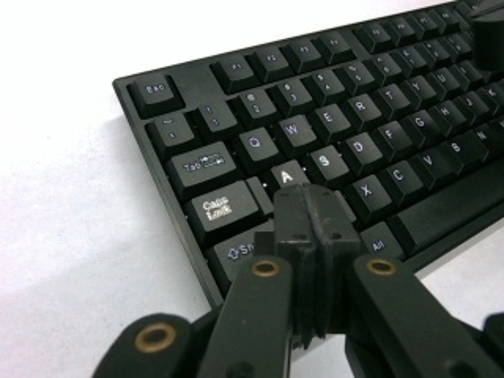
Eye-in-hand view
Q: Should the black keyboard @ column 356, row 107 be moved right or left so that it lands in the horizontal middle of the photo? Return JSON.
A: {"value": "left"}
Q: For the black keyboard @ column 356, row 107 to reach the key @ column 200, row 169, which vertical direction in the image does it need to move? Return JSON.
A: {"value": "down"}
Q: Getting the key to the black keyboard @ column 356, row 107 means moving it which way on screen, right or left? Return JSON.
A: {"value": "right"}
Q: Compared with 0.7 centimetres, is the key wider? Return JSON.
A: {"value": true}
